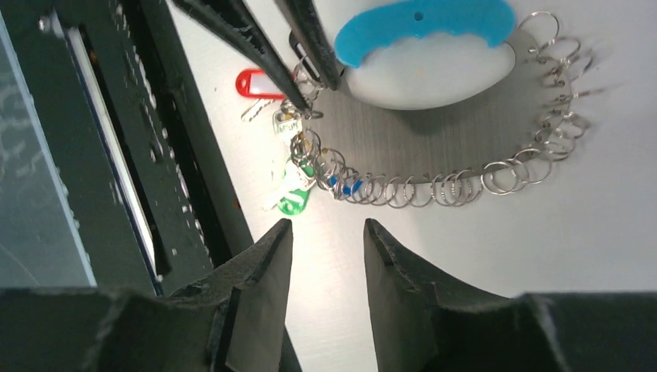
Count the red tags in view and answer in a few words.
One red tag
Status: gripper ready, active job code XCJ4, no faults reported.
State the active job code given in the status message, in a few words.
XCJ4
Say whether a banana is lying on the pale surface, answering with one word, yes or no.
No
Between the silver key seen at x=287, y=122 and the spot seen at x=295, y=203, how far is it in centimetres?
Roughly 6.2 centimetres.
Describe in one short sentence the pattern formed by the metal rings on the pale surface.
The thin metal rings form a curved, coil-like chain of overlapping loops.
